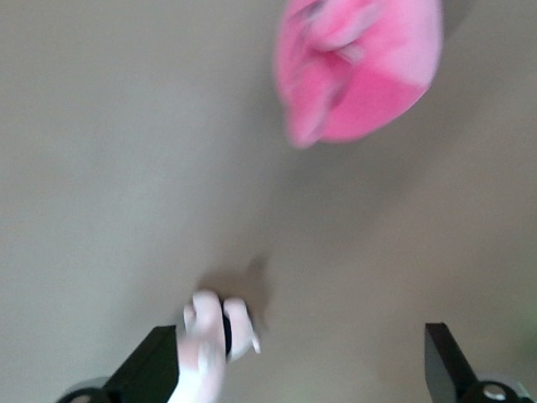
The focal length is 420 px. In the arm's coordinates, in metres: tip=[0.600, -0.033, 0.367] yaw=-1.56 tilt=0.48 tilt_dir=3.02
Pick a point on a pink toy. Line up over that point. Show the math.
Pink toy: pixel (359, 45)
Spot straight below the gripper: (336, 46)
Offset right in the image ≈ 0.023 m
Offset up in the image ≈ 0.039 m
Image right, in the arm's axes = (cos(yaw), sin(yaw)) = (cos(-1.56), sin(-1.56)) = (0.011, -1.000)
Image up, in the arm's axes = (-sin(yaw), cos(yaw)) = (1.000, 0.011)
Move = offset right × image right + offset up × image up = 0.023 × (0.011, -1.000) + 0.039 × (1.000, 0.011) = (0.039, -0.023) m
Target = tip + move = (0.600, -0.033) + (0.039, -0.023) = (0.639, -0.056) m
Length of the move = √(0.039² + (-0.023)²) = 0.045 m
Lined up to begin with (within 0.02 m)? 0.045 ≥ 0.02, so no
